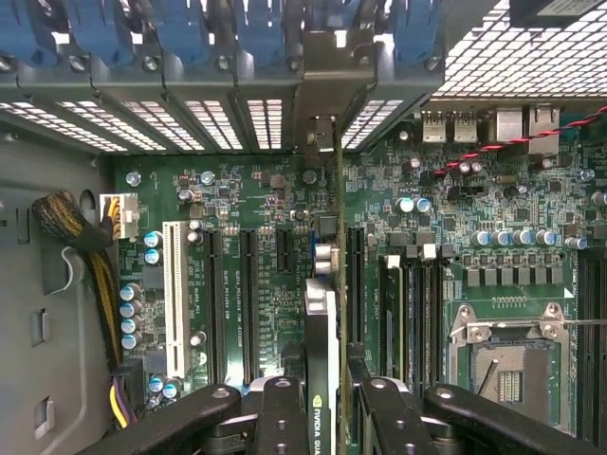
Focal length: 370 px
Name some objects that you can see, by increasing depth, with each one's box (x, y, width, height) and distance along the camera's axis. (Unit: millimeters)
1. black yellow cable bundle: [32, 191, 90, 180], 145 mm
2. black yellow cable bundle: [109, 377, 29, 51], 180 mm
3. red black twisted wire: [434, 106, 173, 70], 185 mm
4. green motherboard: [115, 135, 492, 299], 224 mm

